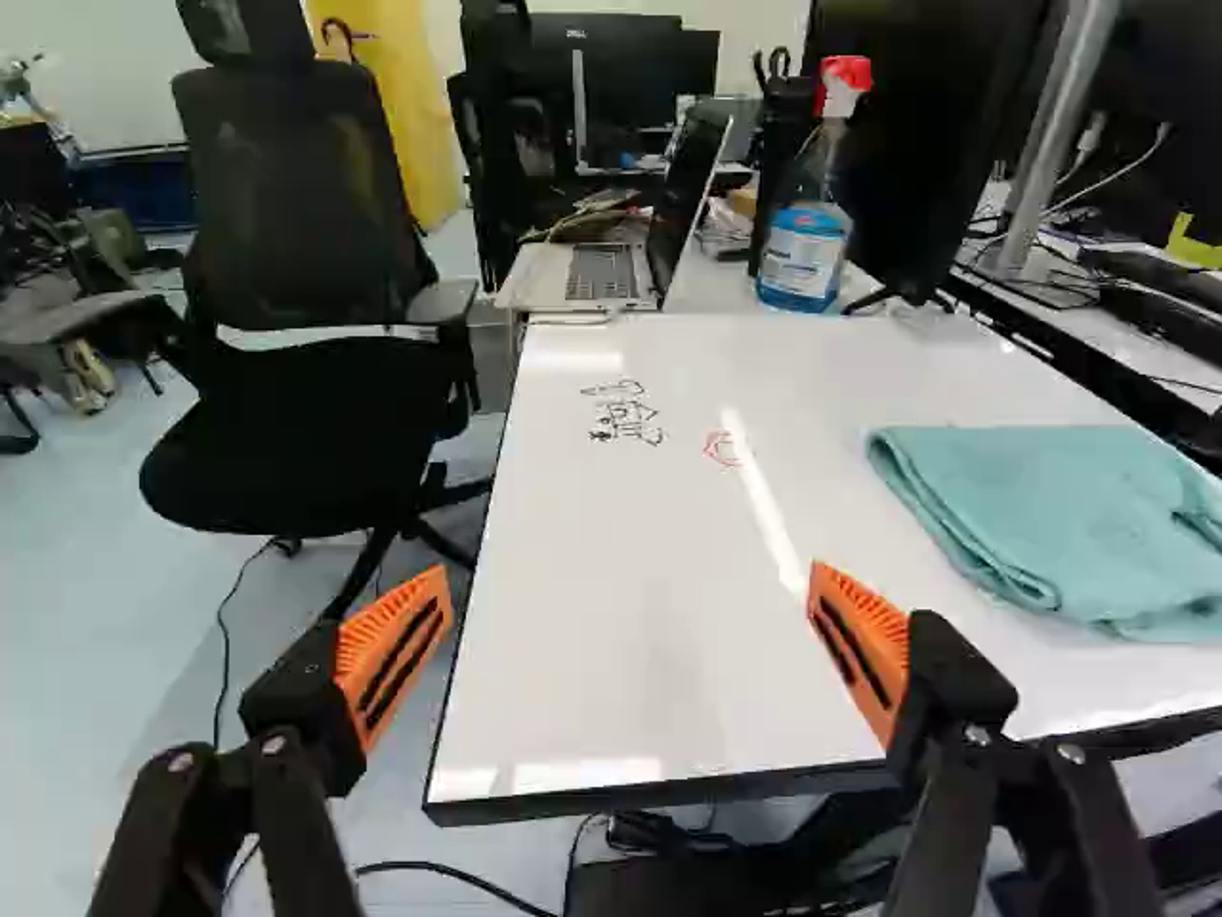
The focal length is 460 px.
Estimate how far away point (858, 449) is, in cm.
38.0
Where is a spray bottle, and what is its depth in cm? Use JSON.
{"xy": [812, 228], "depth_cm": 57.2}
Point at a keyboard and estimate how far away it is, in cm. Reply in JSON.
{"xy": [600, 272], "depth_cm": 69.7}
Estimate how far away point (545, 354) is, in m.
0.506
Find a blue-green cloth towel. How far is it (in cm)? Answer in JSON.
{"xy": [1083, 524], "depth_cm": 28.5}
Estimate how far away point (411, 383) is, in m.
0.811
